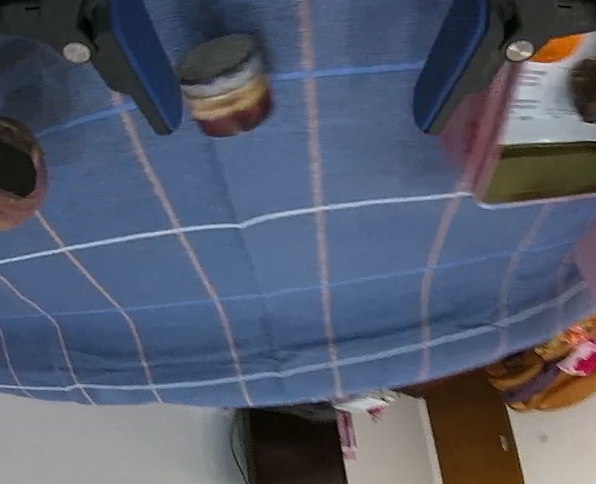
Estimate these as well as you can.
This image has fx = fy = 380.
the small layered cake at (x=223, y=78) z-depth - 12.5 centimetres
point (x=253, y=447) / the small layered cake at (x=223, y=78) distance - 157.0 centimetres
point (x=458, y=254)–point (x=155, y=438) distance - 130.6 centimetres
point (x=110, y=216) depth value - 21.5 centimetres
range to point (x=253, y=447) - 139.9 centimetres
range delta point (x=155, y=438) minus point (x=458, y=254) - 89.0 centimetres
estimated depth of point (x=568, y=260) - 33.9 centimetres
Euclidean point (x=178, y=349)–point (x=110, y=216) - 16.4 centimetres
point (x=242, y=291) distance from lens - 29.8 centimetres
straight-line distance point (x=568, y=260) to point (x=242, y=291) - 34.1 centimetres
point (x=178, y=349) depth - 33.1 centimetres
